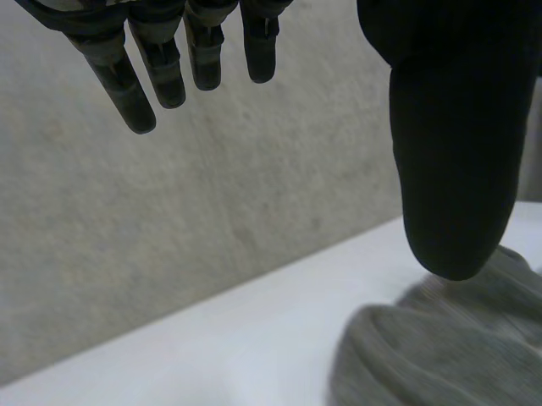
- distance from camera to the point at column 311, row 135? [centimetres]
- 79 centimetres.
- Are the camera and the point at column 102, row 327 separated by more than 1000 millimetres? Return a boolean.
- False
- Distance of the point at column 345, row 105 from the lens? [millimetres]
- 815 millimetres.
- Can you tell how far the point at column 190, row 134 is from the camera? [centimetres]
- 68 centimetres.
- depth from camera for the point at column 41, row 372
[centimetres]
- 59 centimetres.
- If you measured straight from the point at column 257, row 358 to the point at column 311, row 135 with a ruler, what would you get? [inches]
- 20 inches.
